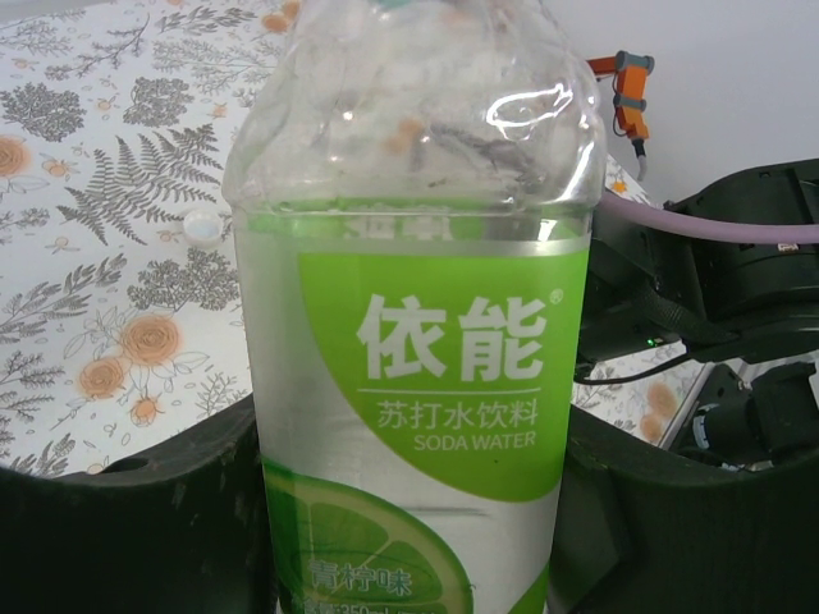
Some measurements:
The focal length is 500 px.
Is the width of the small white cap seen at x=202, y=227 above 8 cm? Return a boolean.
false
So which is further, the small white cap seen at x=202, y=227 or the bottle seen at x=413, y=173?
the small white cap
